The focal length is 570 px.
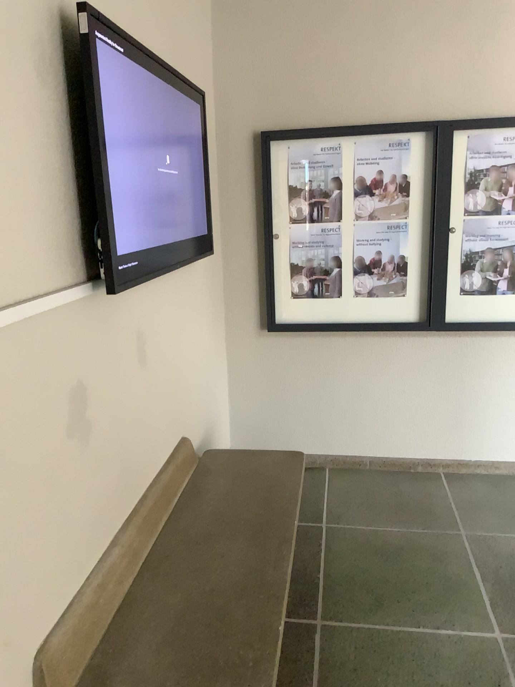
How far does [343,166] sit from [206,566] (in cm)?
222

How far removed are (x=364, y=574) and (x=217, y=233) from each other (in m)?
1.98

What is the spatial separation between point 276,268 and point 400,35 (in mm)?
1376

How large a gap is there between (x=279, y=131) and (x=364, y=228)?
71cm

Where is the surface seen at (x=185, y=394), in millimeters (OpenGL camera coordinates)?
(-330, -271, -2645)

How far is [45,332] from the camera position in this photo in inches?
55.2

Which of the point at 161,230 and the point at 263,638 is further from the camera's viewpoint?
the point at 161,230

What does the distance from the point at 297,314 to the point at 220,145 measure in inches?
42.0

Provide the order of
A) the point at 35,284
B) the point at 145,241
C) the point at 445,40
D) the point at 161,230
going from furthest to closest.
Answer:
the point at 445,40 → the point at 161,230 → the point at 145,241 → the point at 35,284

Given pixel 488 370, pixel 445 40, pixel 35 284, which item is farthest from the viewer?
pixel 488 370

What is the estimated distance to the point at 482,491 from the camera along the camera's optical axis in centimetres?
317

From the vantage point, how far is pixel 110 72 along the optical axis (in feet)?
5.34

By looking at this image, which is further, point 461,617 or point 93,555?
point 461,617

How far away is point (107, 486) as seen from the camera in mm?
1778

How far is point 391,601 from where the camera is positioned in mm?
2338

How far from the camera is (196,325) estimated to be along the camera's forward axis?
2826 millimetres

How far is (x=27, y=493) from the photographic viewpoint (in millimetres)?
1315

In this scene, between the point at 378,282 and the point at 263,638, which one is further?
the point at 378,282

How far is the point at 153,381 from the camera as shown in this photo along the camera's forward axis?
7.30ft

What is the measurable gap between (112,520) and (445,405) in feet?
7.33

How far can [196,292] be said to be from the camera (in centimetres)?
282

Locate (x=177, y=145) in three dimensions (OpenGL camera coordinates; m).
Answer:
(-0.31, 0.74, -2.22)

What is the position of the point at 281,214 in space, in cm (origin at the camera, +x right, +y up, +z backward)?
(14, 69, -325)
